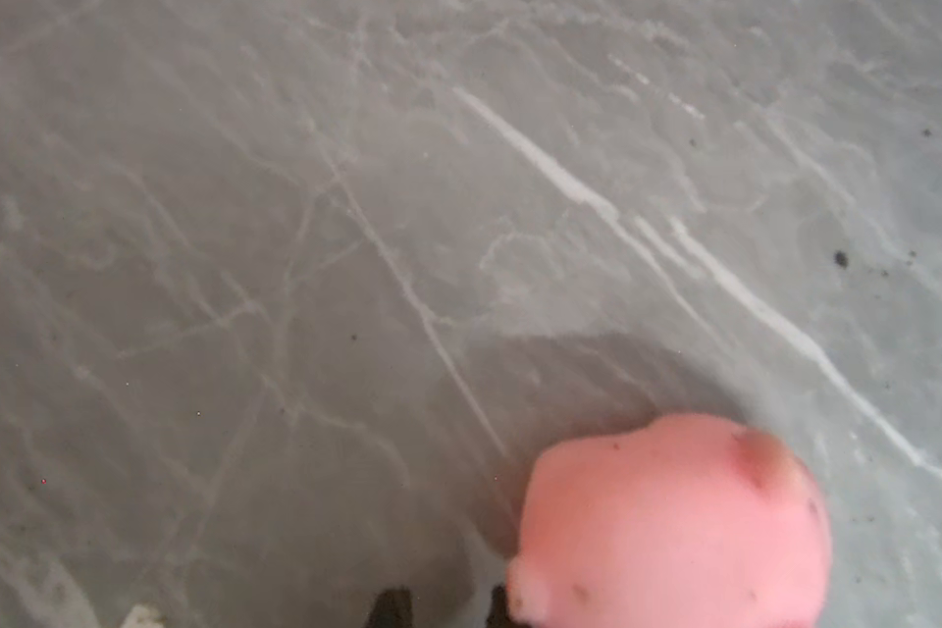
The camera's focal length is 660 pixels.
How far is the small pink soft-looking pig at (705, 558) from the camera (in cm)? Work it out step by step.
Real span ≈ 4.0 cm
Edge pixels: (523, 509), (825, 591)
Span in the image = √((825 - 523)² + (591 - 509)²) = 313 px
Distance from the camera = focal length × real span / span in the image = 660 × 4.0 / 313 = 8.4 cm
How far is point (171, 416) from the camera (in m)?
0.101
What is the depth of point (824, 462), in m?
0.111
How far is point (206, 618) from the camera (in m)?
0.101
